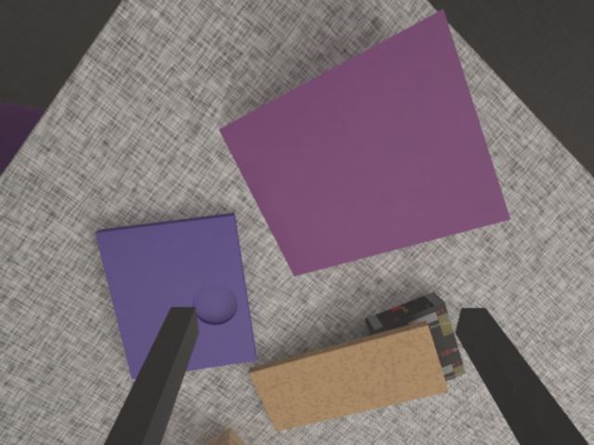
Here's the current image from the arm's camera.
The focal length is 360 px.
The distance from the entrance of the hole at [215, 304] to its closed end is 0.5 centimeters.
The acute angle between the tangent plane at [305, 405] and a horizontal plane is 11°.
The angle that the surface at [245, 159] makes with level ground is 26°.
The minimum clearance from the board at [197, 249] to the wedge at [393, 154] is 1.9 centimeters.
